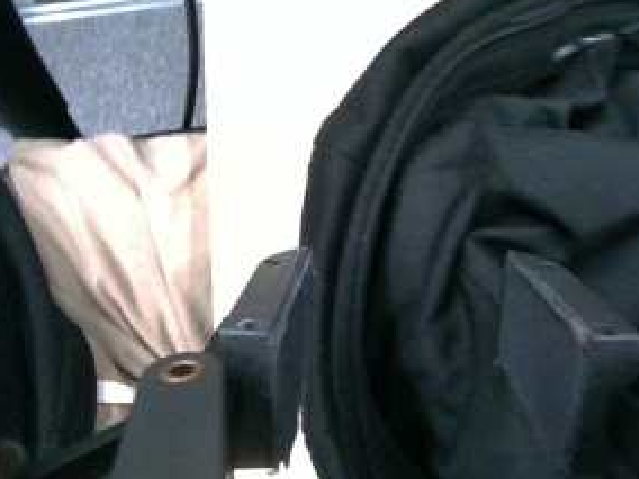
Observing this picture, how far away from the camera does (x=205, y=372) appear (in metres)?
0.066

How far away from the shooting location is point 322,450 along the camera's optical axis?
0.118 metres

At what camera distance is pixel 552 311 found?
2.95 inches

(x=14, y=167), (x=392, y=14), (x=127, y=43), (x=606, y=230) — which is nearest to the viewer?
(x=606, y=230)

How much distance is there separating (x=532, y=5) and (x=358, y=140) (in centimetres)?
7.2

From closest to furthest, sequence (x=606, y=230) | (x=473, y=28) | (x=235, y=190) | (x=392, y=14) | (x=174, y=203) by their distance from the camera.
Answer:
(x=606, y=230), (x=473, y=28), (x=235, y=190), (x=392, y=14), (x=174, y=203)

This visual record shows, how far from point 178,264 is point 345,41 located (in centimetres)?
15.3

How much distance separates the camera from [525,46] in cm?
15.4

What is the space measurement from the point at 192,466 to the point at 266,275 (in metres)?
0.043

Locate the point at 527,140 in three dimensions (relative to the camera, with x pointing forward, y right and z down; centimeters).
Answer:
(11.9, 5.2, -2.5)

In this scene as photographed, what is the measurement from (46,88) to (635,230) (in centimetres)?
44.6

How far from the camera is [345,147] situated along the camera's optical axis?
14.7 cm

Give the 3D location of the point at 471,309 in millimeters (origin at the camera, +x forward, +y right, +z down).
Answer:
(109, 35, 16)

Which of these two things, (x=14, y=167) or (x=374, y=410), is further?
(x=14, y=167)

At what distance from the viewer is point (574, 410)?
68mm

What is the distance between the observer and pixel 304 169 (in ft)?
0.646

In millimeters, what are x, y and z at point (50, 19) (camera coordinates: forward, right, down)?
(1071, -559, -461)

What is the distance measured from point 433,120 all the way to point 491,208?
4.3 cm

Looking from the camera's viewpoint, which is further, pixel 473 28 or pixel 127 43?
pixel 127 43

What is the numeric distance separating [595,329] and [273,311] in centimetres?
4.7

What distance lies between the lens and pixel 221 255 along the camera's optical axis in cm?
18.8

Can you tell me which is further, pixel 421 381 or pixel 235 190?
pixel 235 190

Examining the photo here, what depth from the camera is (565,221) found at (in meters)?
0.106
